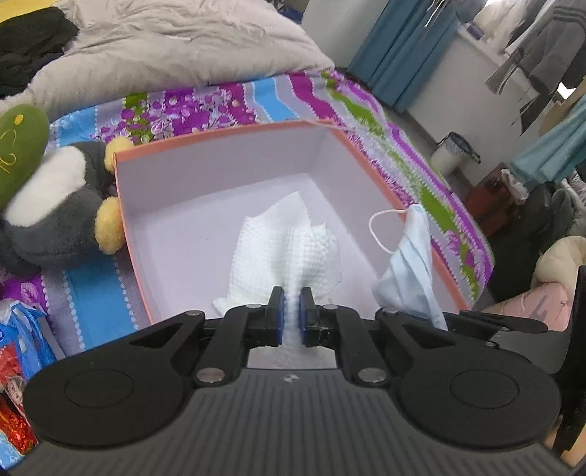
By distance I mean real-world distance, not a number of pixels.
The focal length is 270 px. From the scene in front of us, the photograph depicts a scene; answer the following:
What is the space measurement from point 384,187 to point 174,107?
0.402m

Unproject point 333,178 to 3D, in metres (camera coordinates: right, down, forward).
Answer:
(0.066, -0.083, 0.429)

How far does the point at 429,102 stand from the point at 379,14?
2.779 ft

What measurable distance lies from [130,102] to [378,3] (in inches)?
82.46

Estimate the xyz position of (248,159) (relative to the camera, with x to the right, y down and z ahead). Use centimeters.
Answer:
(-6.1, -10.0, 37.6)

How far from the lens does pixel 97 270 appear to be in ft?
0.918

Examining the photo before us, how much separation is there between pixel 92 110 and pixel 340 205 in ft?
1.577

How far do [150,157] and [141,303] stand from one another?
171mm

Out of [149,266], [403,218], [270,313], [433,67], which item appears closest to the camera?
[270,313]

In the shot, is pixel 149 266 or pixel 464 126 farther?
pixel 464 126

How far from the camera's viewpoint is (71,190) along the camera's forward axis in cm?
22.4

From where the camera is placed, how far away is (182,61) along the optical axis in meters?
0.439

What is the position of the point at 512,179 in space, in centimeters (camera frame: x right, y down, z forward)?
(128.0, -29.7, 118.3)

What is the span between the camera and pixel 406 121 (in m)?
2.048

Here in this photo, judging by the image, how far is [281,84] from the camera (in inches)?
23.64

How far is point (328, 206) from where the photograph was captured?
45.3cm

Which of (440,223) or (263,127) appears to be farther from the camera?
(440,223)

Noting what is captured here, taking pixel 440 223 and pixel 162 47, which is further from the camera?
pixel 440 223

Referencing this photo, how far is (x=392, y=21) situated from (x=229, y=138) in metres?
2.182

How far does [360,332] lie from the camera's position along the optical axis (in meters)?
0.081

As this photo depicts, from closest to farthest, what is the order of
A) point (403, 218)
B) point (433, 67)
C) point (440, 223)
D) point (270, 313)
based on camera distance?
1. point (270, 313)
2. point (403, 218)
3. point (440, 223)
4. point (433, 67)

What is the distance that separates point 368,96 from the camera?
0.744m

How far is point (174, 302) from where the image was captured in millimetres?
295
